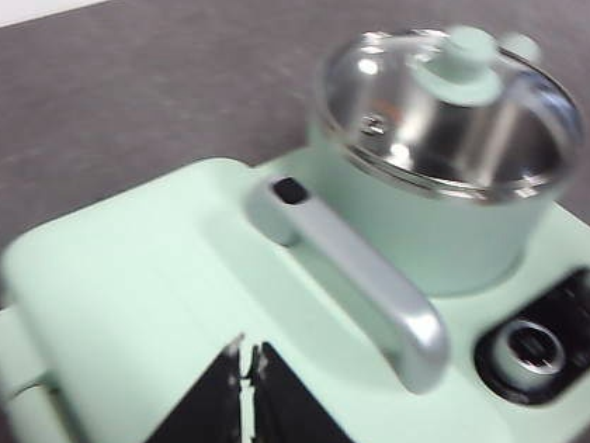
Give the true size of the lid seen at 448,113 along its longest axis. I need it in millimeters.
156 mm

